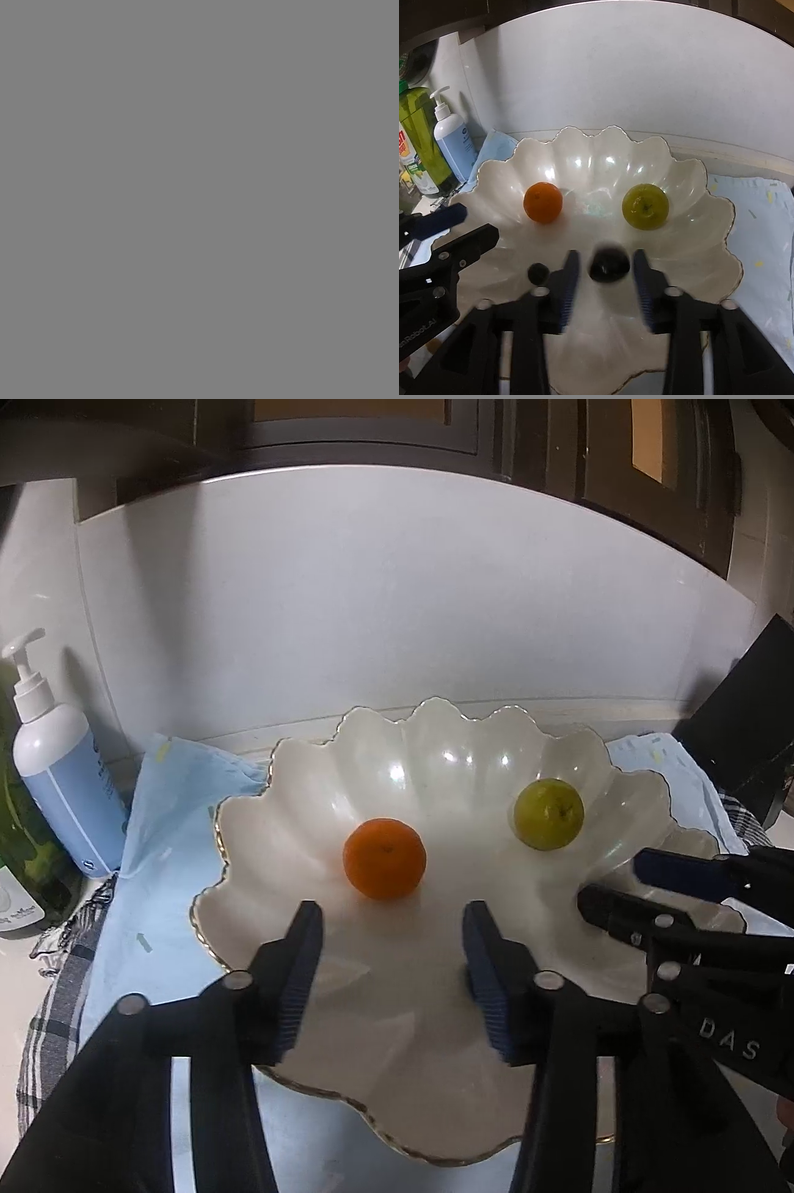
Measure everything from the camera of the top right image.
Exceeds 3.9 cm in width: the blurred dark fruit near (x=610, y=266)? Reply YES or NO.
NO
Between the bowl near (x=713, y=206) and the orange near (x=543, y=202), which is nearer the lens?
the bowl
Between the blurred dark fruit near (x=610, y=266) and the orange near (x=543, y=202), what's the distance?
12.4 cm
